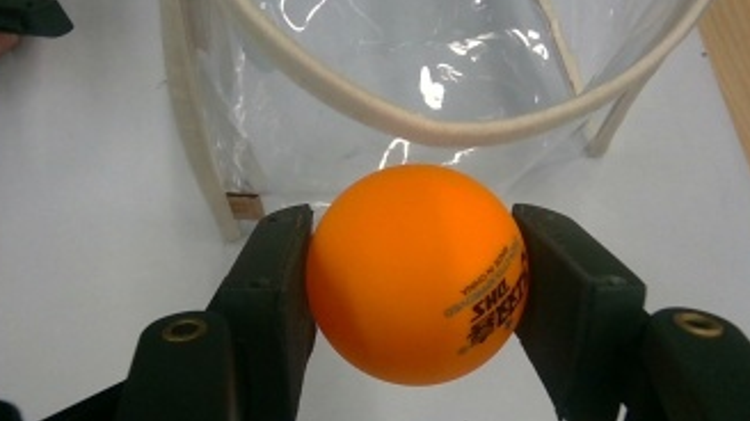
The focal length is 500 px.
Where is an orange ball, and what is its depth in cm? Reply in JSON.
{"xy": [412, 277], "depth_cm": 8.6}
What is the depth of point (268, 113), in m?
0.331
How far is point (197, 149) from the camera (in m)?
0.212
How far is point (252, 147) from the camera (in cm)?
32.7
